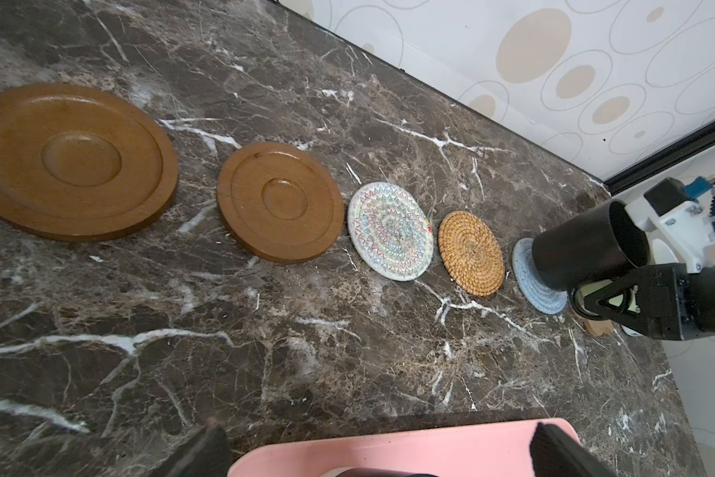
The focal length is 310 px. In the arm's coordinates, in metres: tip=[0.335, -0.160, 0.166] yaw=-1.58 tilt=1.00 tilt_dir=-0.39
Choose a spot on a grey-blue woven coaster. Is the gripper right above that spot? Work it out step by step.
Grey-blue woven coaster: at (533, 290)
Spot straight below the gripper: (268, 433)
Gap right in the image ≈ 0.324 m
Gap up in the image ≈ 0.155 m
Image right, in the arm's axes = (cos(yaw), sin(yaw)) = (cos(-1.58), sin(-1.58)) = (-0.009, -1.000)
Image up, in the arm's axes = (-sin(yaw), cos(yaw)) = (1.000, -0.009)
Move = gap right * image right + gap up * image up = 0.324 * (-0.009, -1.000) + 0.155 * (1.000, -0.009) = (0.152, -0.325) m
Target = tip + move = (0.335, -0.160) + (0.152, -0.325) = (0.487, -0.485) m
Distance to move = sqrt(0.152^2 + (-0.325)^2) = 0.359 m
Lined up (within 0.02 m)? 0.359 >= 0.02, so no
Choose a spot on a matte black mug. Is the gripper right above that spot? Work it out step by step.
Matte black mug: at (582, 250)
Spot straight below the gripper: (268, 433)
Gap right in the image ≈ 0.314 m
Gap up in the image ≈ 0.174 m
Image right, in the arm's axes = (cos(yaw), sin(yaw)) = (cos(-1.58), sin(-1.58)) = (-0.009, -1.000)
Image up, in the arm's axes = (-sin(yaw), cos(yaw)) = (1.000, -0.009)
Move = gap right * image right + gap up * image up = 0.314 * (-0.009, -1.000) + 0.174 * (1.000, -0.009) = (0.171, -0.316) m
Target = tip + move = (0.335, -0.160) + (0.171, -0.316) = (0.506, -0.476) m
Distance to move = sqrt(0.171^2 + (-0.316)^2) = 0.359 m
Lined up (within 0.02 m)? 0.359 >= 0.02, so no
